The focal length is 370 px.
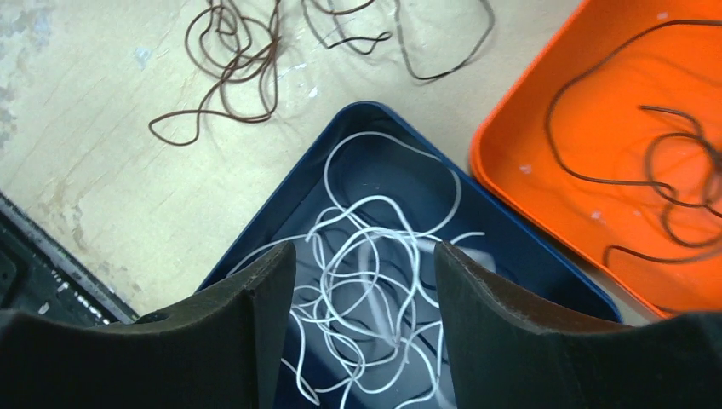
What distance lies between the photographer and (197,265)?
290mm

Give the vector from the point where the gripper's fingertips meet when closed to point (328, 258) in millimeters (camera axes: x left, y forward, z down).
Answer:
(26, 112, 19)

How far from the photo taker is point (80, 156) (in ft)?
1.029

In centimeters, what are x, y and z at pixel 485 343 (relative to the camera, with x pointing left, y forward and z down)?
(-2.7, 8.4, 3.0)

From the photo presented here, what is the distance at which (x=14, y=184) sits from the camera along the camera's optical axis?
1.090ft

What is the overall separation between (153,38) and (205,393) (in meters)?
0.316

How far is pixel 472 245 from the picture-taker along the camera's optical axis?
239mm

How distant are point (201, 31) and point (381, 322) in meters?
0.256

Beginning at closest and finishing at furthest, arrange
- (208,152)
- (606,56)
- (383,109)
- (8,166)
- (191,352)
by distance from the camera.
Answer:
(191,352) → (383,109) → (606,56) → (208,152) → (8,166)

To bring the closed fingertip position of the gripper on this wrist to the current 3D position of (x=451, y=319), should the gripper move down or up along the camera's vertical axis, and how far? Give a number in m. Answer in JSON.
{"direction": "down", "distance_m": 0.019}

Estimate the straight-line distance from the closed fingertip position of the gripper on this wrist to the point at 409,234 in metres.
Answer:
0.102

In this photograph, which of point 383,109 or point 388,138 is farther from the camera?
point 388,138

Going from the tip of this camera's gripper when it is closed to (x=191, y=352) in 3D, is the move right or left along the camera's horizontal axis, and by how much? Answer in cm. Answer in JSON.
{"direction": "left", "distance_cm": 2.8}

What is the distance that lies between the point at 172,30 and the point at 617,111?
1.053ft

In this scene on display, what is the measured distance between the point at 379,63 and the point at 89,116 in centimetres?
25.1

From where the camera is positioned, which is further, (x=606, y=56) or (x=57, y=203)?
(x=57, y=203)

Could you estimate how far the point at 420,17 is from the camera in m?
0.244

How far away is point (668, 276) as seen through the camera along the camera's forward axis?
21.4 cm

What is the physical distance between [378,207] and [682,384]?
218 millimetres

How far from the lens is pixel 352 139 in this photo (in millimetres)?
254

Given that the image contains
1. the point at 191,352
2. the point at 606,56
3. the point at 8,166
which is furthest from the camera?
the point at 8,166

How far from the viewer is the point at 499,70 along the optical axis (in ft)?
0.767

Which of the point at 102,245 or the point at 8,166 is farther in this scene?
the point at 8,166

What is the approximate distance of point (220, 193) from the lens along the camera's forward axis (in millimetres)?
283

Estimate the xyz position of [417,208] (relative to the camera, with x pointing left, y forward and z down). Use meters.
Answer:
(-0.033, 0.246, -0.002)

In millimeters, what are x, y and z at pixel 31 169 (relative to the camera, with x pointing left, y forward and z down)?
(301, 327, -36)

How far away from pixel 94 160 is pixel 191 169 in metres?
0.097
